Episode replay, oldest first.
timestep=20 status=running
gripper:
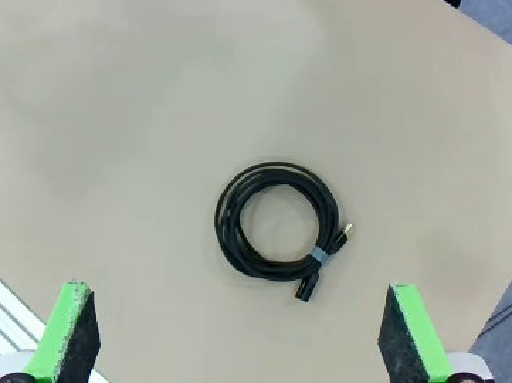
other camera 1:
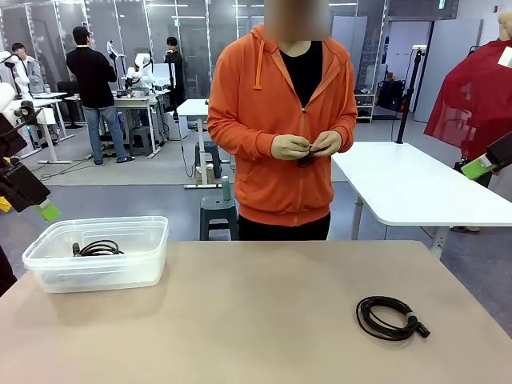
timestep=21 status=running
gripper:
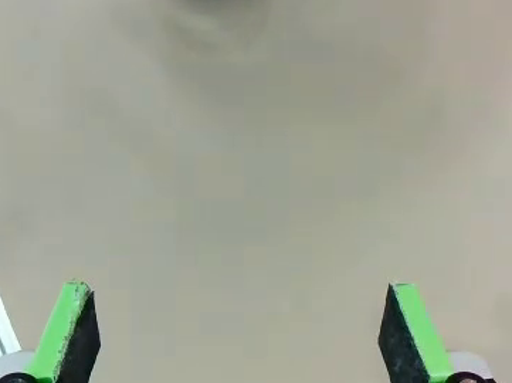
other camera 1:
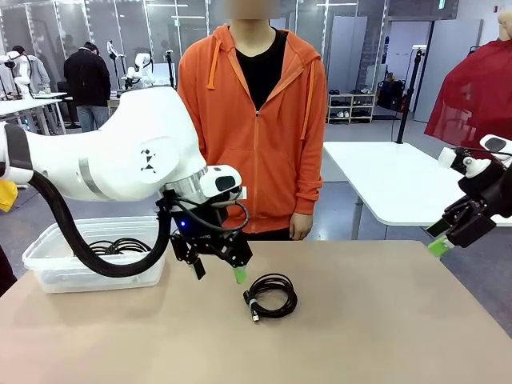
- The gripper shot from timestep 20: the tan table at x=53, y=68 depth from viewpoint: 60.4 cm
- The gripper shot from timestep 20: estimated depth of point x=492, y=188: 54.7 cm
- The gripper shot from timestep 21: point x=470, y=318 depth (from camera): 36.9 cm
